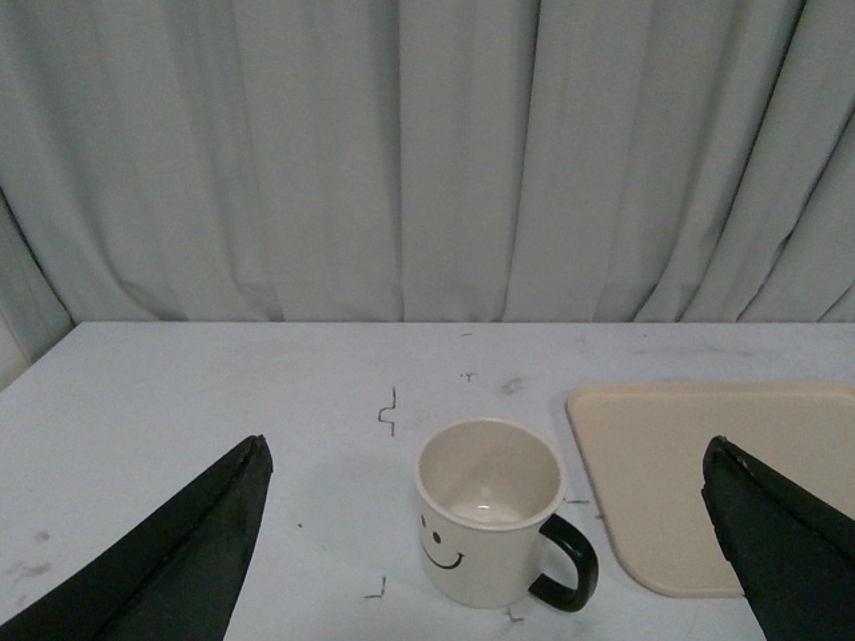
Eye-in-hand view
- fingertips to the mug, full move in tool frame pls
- The move is 3.9 cm right, 22.8 cm down and 21.1 cm forward.
